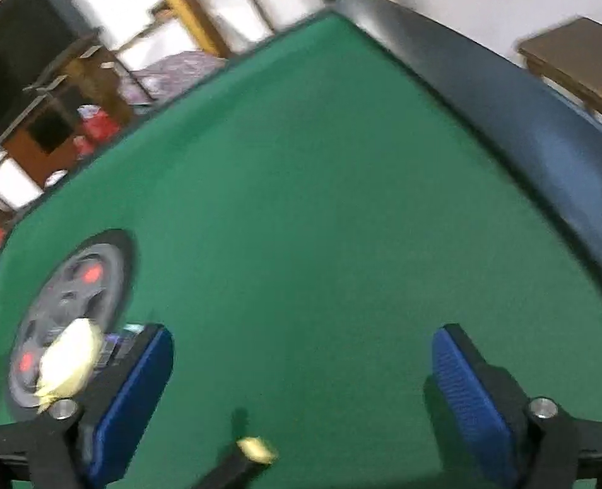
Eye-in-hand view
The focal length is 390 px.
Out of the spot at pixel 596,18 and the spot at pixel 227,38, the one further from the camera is the spot at pixel 227,38.
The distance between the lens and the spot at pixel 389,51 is thirty-three centimetres.
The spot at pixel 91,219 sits forty-five centimetres from the camera.
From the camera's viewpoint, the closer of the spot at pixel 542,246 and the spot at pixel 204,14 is the spot at pixel 542,246.
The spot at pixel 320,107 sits thirty-three centimetres from the camera.
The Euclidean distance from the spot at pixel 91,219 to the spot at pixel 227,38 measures one hundred eighty-nine centimetres.
